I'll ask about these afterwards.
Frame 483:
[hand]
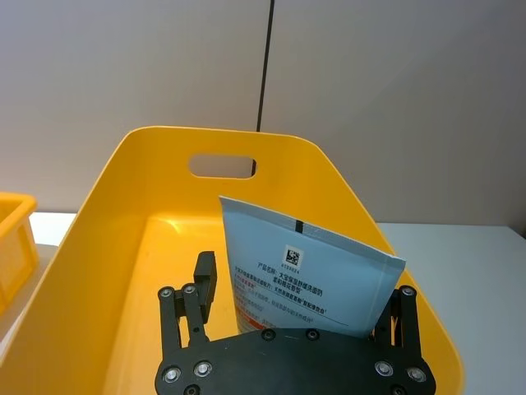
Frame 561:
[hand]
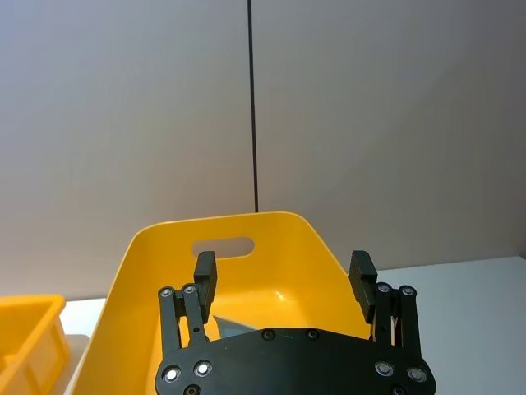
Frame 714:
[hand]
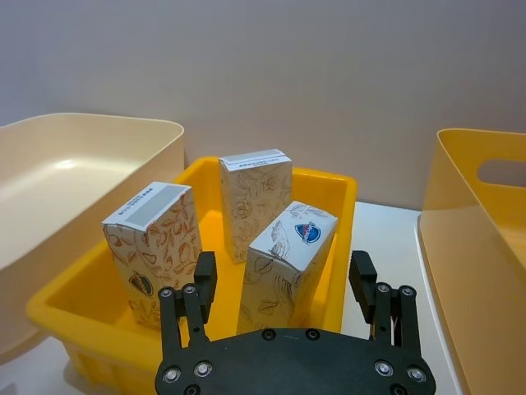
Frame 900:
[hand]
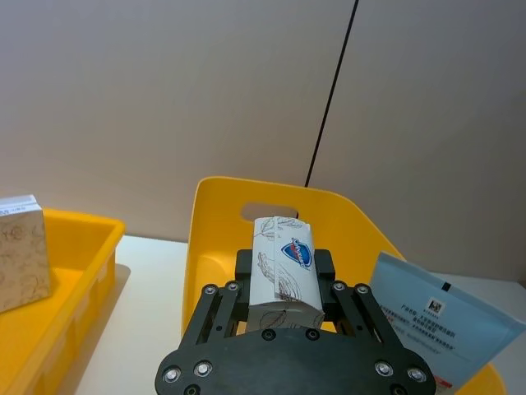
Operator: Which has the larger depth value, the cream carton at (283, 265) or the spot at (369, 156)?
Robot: The spot at (369, 156)
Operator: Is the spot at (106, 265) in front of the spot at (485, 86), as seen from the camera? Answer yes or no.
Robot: Yes
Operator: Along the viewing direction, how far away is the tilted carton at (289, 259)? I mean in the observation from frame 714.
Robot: Around 0.176 m
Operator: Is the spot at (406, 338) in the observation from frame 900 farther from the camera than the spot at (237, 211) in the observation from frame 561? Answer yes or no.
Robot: No
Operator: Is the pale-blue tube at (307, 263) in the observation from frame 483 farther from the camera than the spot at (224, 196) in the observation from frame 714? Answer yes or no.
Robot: No
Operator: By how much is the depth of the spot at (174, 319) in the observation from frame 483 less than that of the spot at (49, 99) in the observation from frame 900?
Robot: 0.236 m
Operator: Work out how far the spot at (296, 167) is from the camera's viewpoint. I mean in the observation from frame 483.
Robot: Around 0.381 m
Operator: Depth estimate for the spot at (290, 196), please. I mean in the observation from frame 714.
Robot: Around 0.308 m
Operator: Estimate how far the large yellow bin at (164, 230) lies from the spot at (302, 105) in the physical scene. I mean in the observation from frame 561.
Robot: Around 0.222 m
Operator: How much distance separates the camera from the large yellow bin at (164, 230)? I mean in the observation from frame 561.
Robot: Around 0.388 m
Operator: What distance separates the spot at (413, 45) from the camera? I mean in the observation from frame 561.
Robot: Around 0.368 m
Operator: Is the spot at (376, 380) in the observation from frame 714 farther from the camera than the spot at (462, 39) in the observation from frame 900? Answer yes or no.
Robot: No
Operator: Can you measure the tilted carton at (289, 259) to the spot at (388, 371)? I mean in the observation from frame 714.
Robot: Around 0.078 m
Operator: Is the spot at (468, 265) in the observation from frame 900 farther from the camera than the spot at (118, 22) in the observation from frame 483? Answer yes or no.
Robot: Yes
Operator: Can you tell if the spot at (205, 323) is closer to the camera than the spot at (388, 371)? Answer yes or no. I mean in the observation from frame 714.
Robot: No
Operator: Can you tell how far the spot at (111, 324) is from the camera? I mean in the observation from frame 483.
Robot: Around 0.232 m
